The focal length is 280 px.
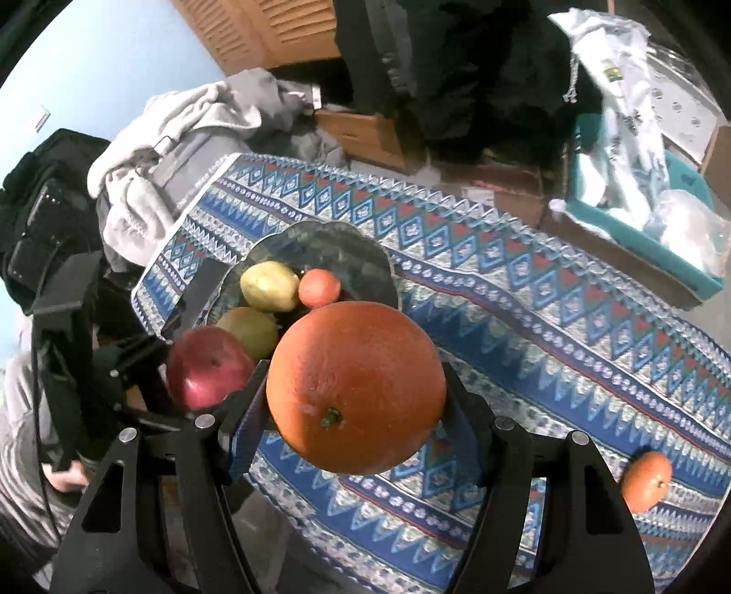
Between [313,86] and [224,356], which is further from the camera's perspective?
[313,86]

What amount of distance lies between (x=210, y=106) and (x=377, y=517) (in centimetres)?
73.4

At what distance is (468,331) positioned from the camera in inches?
9.42

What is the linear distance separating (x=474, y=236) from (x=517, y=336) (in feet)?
0.395

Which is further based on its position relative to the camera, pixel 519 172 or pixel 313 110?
pixel 313 110

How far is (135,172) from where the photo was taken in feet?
1.330

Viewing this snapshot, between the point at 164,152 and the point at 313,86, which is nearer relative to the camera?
the point at 164,152

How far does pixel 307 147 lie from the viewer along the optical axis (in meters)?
0.805

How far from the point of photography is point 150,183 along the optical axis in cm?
42.6

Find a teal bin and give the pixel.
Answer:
(640, 238)

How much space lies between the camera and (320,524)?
0.646 ft

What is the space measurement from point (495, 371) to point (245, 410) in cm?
22.0

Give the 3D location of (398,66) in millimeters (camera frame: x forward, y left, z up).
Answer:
(384, -82, 420)

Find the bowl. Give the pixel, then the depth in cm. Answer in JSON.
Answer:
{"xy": [352, 251], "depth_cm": 30.6}

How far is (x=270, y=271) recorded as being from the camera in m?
0.313

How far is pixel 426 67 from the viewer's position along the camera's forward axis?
12.71 inches

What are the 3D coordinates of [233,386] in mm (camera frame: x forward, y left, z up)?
(177, 84, -64)

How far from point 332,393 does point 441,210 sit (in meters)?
0.284

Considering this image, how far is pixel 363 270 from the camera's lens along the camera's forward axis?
294mm
